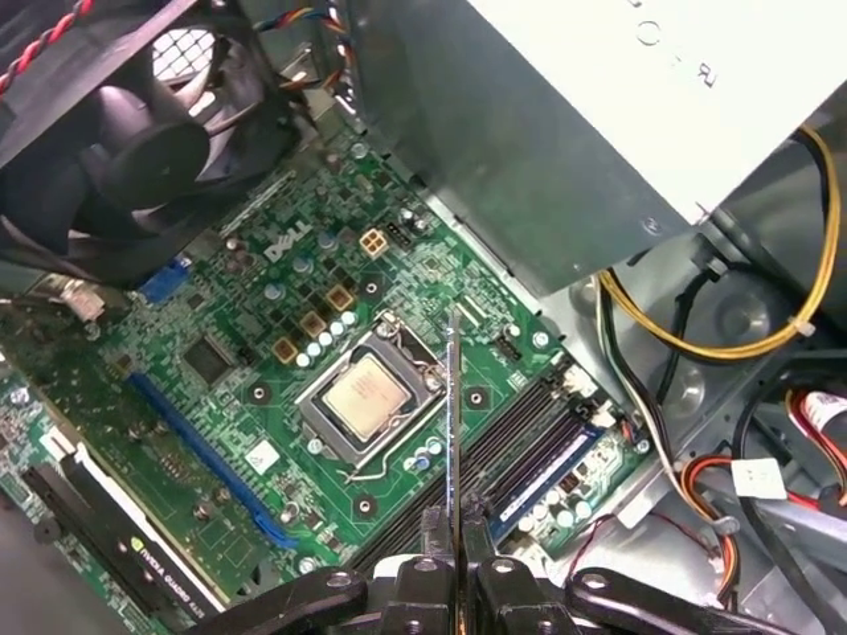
Operator: If they were matching objects, which would take up more pixels in this wrist-camera shot, the CPU socket or the black fan?
Robot: the black fan
Operator: If this camera image were flipped horizontally once, which side of the black fan would the CPU socket be on: right or left?
Robot: left
Operator: If someone said the CPU socket is nearer the camera than the black fan, would they be right or wrong?
Robot: wrong
Operator: If this image were mirrored left-to-right, would the CPU socket then be to the left or right of the black fan?
Robot: left
